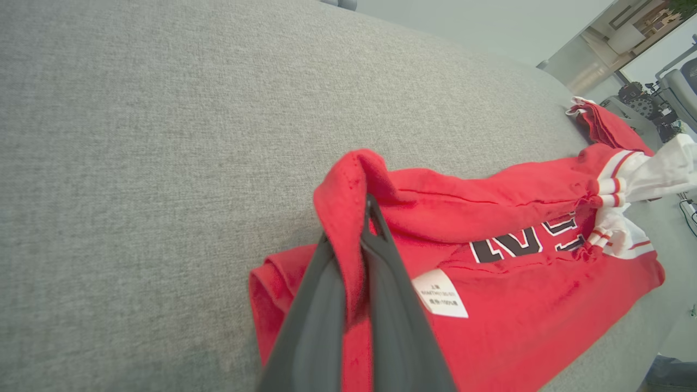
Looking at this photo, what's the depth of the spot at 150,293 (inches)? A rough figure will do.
4 in.
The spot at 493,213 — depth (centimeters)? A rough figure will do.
17 cm.
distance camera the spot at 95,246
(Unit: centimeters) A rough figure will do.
10 cm.
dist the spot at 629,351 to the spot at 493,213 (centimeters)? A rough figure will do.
23 cm.
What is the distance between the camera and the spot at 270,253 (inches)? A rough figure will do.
5 in.
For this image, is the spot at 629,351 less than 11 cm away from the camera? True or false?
False.
